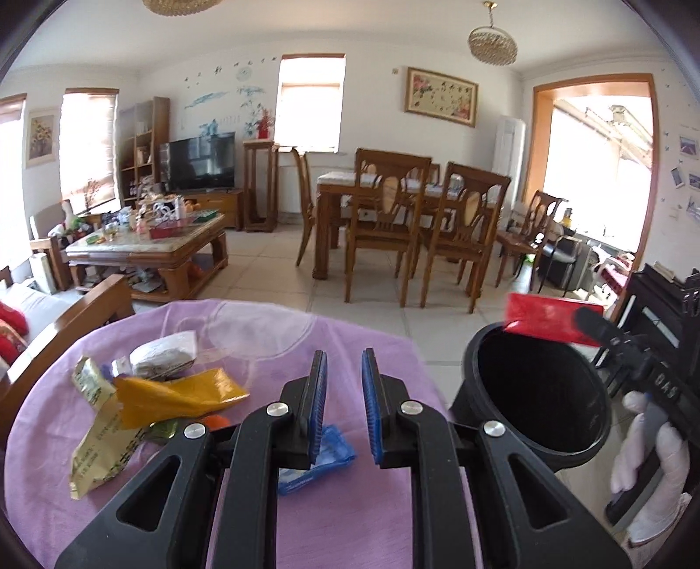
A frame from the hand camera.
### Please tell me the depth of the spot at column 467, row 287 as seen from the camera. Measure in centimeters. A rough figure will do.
Around 215 centimeters

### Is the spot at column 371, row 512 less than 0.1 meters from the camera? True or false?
False

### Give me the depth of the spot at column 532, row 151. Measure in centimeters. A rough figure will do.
Around 258 centimeters

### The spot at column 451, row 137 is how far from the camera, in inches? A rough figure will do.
Around 115 inches

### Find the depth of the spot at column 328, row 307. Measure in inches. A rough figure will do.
Around 71 inches

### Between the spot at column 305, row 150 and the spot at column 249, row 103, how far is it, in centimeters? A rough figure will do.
Around 106 centimeters

